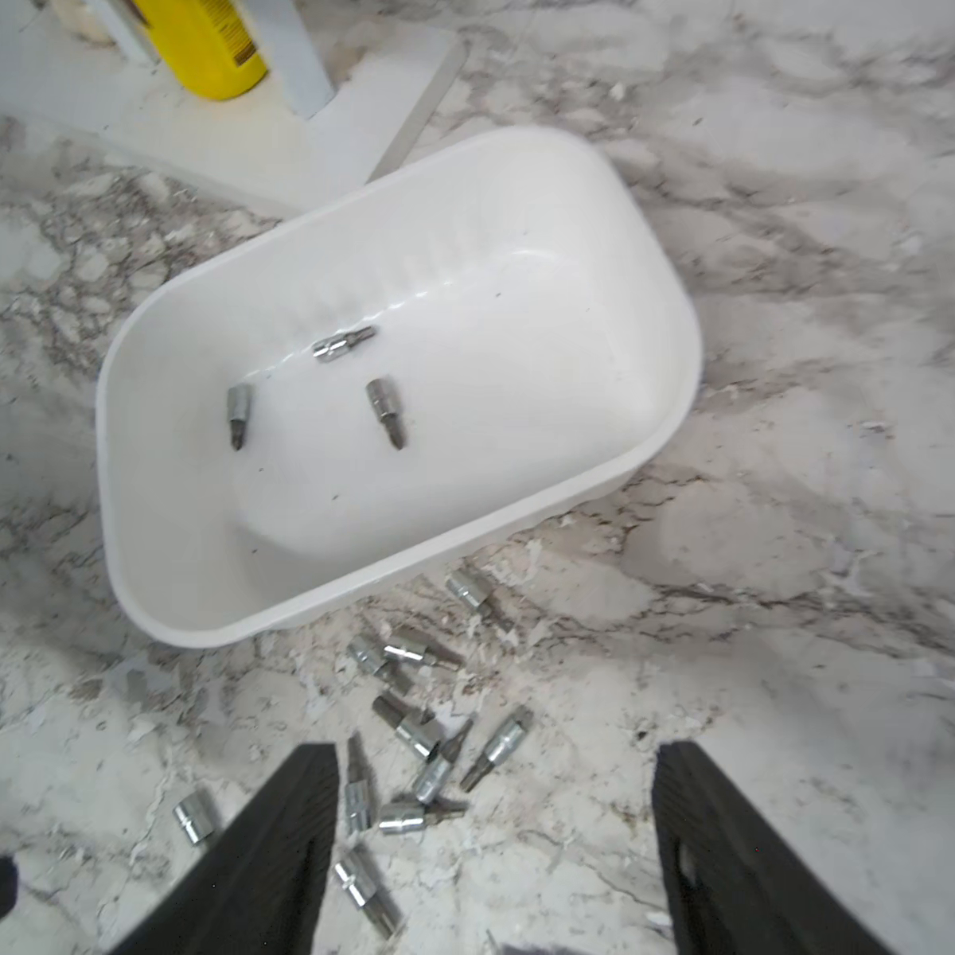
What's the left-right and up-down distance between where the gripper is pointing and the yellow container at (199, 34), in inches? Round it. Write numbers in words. Seven inches to the left, then six inches up
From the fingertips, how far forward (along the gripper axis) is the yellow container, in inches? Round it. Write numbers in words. Thirteen inches
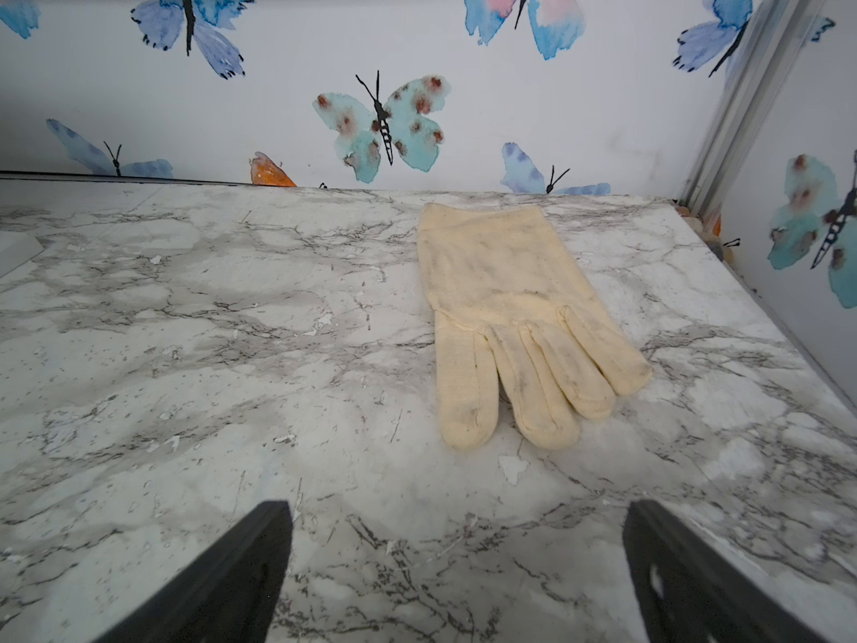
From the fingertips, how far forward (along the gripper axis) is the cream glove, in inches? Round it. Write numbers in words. Six inches
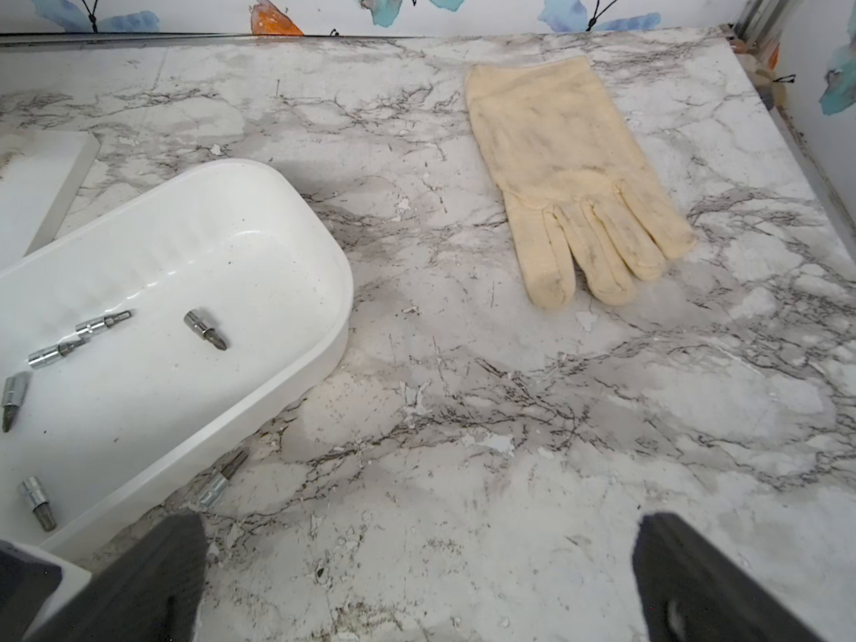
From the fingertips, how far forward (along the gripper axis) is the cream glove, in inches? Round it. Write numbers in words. Twelve inches
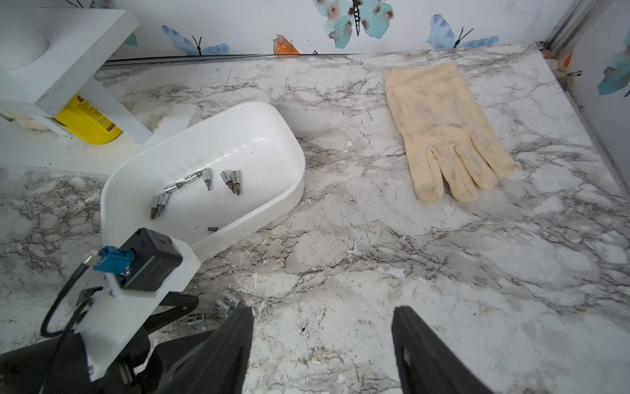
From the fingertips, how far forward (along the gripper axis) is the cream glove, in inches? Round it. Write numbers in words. Ten inches
